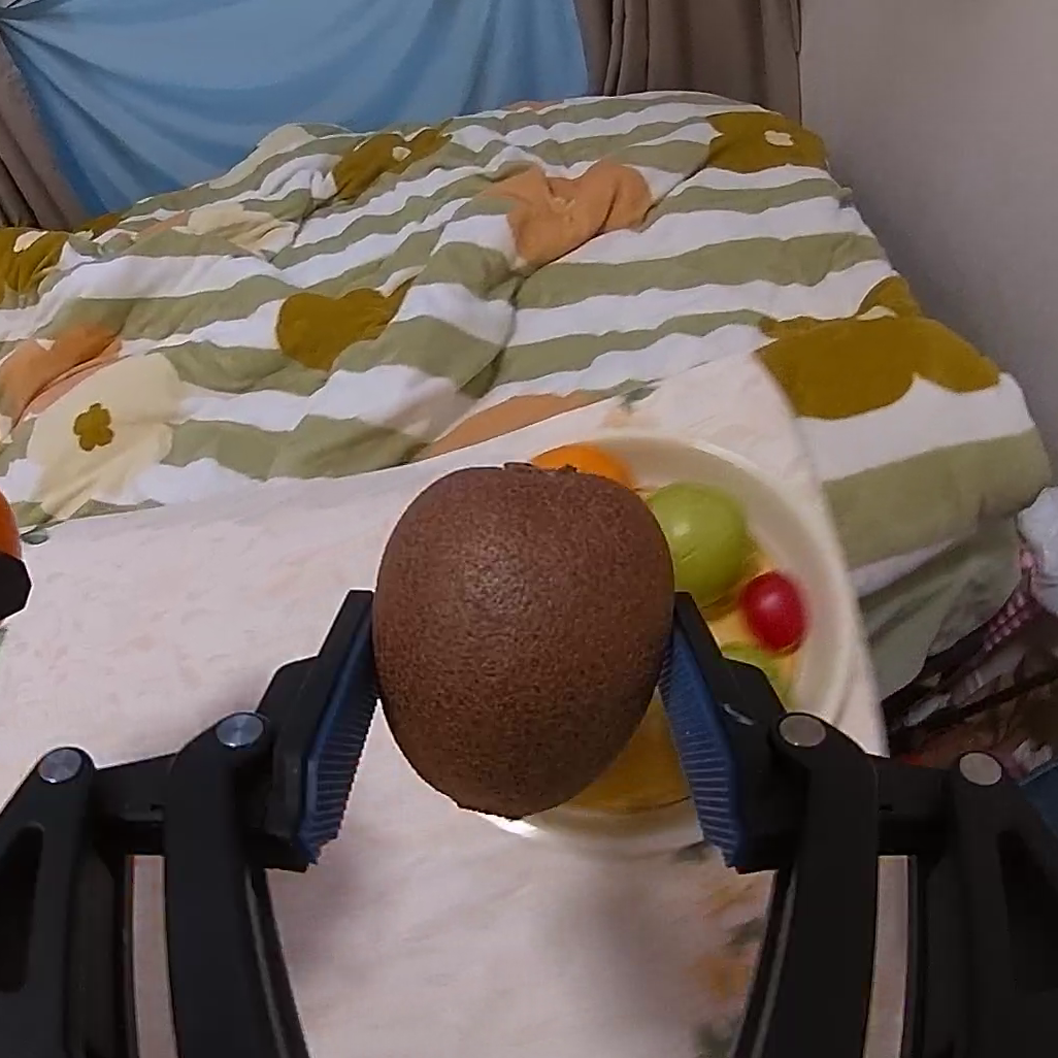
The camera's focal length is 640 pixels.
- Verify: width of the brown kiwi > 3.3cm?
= yes
